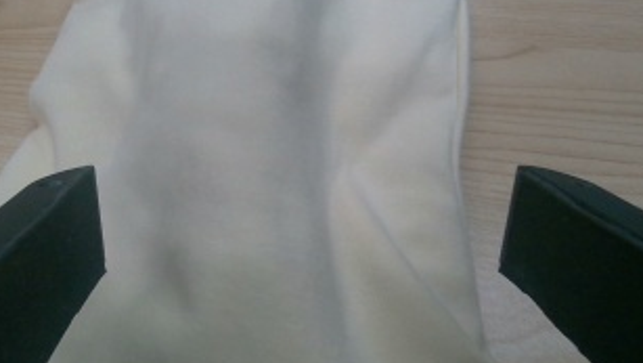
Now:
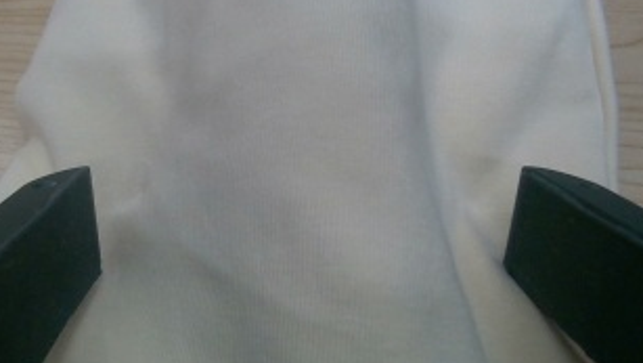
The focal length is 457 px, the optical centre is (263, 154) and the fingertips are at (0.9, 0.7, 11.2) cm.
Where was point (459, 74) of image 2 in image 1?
[352, 75]
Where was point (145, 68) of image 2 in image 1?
[121, 73]
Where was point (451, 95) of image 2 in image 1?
[344, 90]
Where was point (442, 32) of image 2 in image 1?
[344, 46]
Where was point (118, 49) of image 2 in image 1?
[103, 60]
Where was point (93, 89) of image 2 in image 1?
[86, 89]
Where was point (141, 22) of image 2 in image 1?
[121, 40]
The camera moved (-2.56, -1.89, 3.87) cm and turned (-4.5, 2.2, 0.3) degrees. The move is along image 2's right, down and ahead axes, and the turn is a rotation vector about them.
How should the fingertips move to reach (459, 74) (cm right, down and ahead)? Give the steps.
Match in image 1: (352, 75)
Lens distortion: small
Without the rotation = (352, 75) rotated by (4.5, -2.2, -0.3) degrees = (335, 38)
Disparity in x = 335 − 459 = -124 px
Pixels from centre = 335 − 263 = 72 px
Depth = (focal length × move right − pixels from centre × move ahead) ÷ disparity = (457 × (-2.56) − 72 × 3.87) ÷ (-124) = (-1169.92 − 278.64) ÷ (-124) = -1448.56 ÷ (-124) = 11.7 cm
Right of the camera = (x − centre x) × depth ÷ focal length = (459 − 263) × 11.7 ÷ 457 = 5.0 cm
Down from the camera = (y − centre y) × depth ÷ focal length = (74 − 154) × 11.7 ÷ 457 = -2.0 cm
From the fingertips = (right, down, depth) − fingertips = (5.0, -2.0, 11.7) − (0.9, 0.7, 11.2) = (4.1, -2.7, 0.5) cm
Is that point where the fingertips would close? no
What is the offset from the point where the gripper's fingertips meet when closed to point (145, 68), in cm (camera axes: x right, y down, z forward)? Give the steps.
Match in image 1: (121, 73)
Lens distortion: small
Without the rotation = (121, 73) rotated by (4.5, -2.2, -0.3) degrees = (98, 35)
Disparity in x = 98 − 145 = -47 px
Pixels from centre = 98 − 263 = -165 px
Depth = (focal length × move right − pixels from centre × move ahead) ÷ disparity = (457 × (-2.56) − (-165) × 3.87) ÷ (-47) = (-1169.92 − (-638.55)) ÷ (-47) = -531.37 ÷ (-47) = 11.3 cm
Right of the camera = (x − centre x) × depth ÷ focal length = (145 − 263) × 11.3 ÷ 457 = -2.9 cm
Down from the camera = (y − centre y) × depth ÷ focal length = (68 − 154) × 11.3 ÷ 457 = -2.1 cm
From the fingertips = (right, down, depth) − fingertips = (-2.9, -2.1, 11.3) − (0.9, 0.7, 11.2) = (-3.8, -2.8, 0.1) cm
Is that point where the fingertips would close? no
